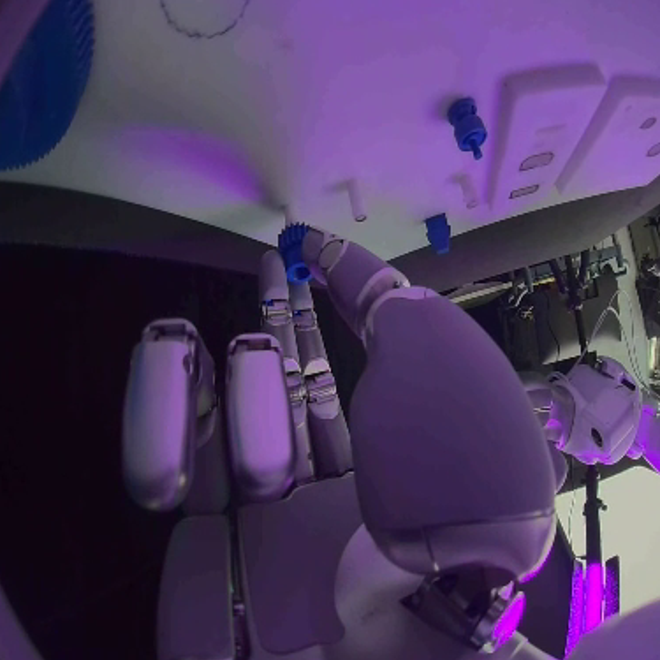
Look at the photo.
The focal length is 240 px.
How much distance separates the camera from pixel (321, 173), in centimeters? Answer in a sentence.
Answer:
The depth of pixel (321, 173) is 11.3 centimeters.
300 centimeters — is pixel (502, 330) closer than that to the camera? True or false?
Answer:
true
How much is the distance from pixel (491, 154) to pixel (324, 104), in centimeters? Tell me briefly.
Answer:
Straight-line distance, pixel (491, 154) to pixel (324, 104): 9.9 centimeters.
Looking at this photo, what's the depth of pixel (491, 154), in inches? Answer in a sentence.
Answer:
In camera coordinates, pixel (491, 154) has a depth of 4.0 inches.
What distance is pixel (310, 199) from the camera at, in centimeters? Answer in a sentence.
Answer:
The z-distance from the camera to pixel (310, 199) is 13.3 centimeters.
